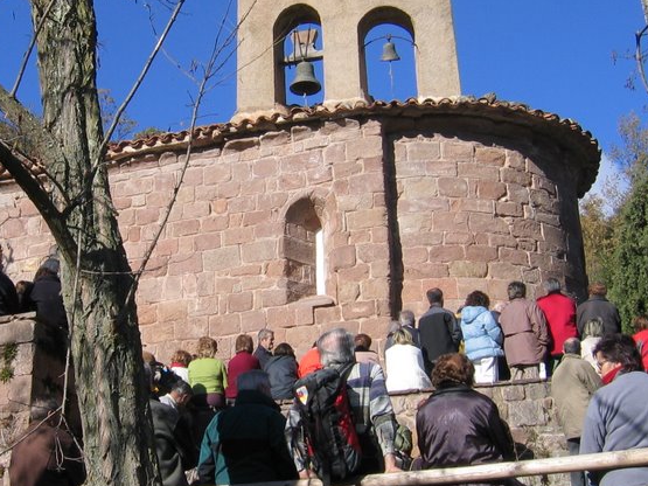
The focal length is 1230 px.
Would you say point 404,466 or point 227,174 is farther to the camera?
point 227,174

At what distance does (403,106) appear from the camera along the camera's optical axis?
1495 centimetres

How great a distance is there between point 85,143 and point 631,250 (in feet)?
67.8

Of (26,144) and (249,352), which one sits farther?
(249,352)

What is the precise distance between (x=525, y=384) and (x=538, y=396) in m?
0.15

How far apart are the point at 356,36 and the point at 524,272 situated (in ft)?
12.5

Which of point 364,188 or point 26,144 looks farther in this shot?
point 364,188

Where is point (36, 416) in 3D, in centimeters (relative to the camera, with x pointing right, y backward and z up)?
(-225, -957, -136)

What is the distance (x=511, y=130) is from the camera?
1562cm

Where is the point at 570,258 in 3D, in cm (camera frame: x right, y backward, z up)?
(310, -1585, -19)

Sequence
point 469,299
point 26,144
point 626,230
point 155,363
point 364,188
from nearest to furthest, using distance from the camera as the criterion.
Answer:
point 26,144, point 155,363, point 469,299, point 364,188, point 626,230

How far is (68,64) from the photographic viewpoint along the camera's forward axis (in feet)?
20.3

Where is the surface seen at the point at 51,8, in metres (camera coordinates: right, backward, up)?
(-1.41, -6.24, 1.21)

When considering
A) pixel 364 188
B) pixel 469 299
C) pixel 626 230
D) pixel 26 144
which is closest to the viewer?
pixel 26 144

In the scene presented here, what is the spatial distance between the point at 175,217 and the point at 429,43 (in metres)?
4.04

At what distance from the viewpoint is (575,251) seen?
1615cm

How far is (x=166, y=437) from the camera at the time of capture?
8206 mm

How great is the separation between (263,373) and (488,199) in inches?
272

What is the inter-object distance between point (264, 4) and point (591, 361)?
886 cm

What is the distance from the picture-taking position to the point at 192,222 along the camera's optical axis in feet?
51.2

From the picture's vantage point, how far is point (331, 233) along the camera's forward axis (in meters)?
15.1

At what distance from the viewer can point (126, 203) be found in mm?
16004

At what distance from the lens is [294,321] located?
14695 millimetres
